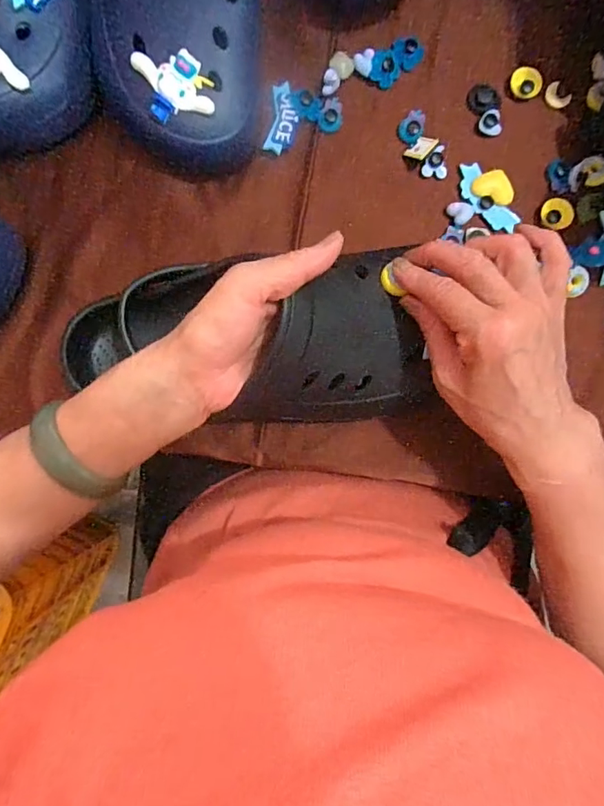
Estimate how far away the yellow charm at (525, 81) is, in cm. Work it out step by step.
Opposite edges: (525, 66), (525, 101)
Real span ≈ 2.8 cm
Span in the image = 101 - 66 = 35 px
Focal length ≈ 490 px
Distance = focal length · real span / span in the image = 490 · 2.8 / 35 = 39.2 cm
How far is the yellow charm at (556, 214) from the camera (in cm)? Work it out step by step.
Opposite edges: (539, 214), (574, 214)
Real span ≈ 2.7 cm
Span in the image = 574 - 539 = 35 px
Distance = focal length · real span / span in the image = 490 · 2.7 / 35 = 37.8 cm
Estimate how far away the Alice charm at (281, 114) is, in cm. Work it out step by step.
Opposite edges: (288, 82), (276, 156)
Real span ≈ 5.8 cm
Span in the image = √((288 - 276)² + (156 - 82)²) = 75 px
Distance = focal length · real span / span in the image = 490 · 5.8 / 75 = 37.9 cm
